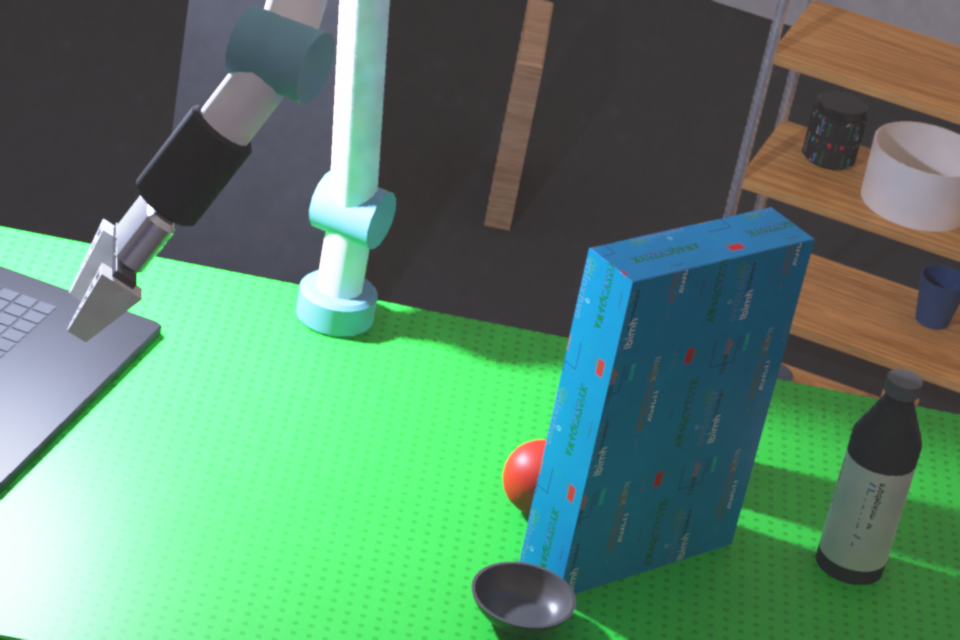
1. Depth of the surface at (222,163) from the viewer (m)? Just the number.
1.99
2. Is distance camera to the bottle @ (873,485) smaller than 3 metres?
yes
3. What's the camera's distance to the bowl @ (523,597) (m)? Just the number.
2.23
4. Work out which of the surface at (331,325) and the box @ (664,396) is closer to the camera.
box @ (664,396)
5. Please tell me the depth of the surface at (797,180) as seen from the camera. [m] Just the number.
4.09
